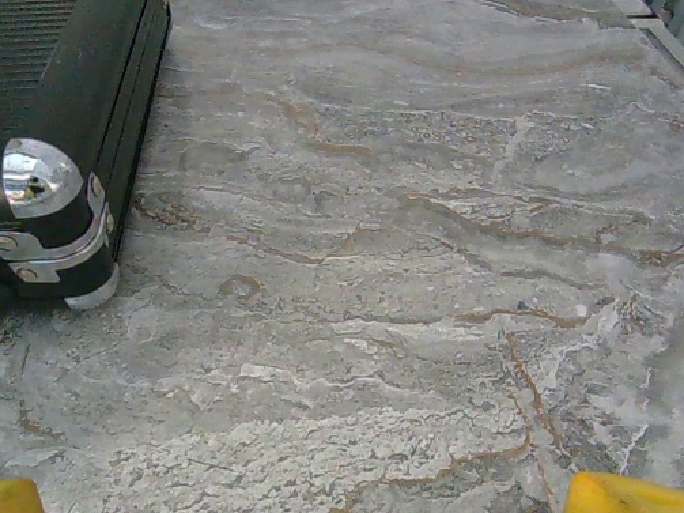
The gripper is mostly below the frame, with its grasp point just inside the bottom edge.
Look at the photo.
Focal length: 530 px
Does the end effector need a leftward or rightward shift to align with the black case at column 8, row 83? Left
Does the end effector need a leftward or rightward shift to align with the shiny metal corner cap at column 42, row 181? Left
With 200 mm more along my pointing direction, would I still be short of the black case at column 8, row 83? No
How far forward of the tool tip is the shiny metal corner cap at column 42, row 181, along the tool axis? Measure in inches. 3 in
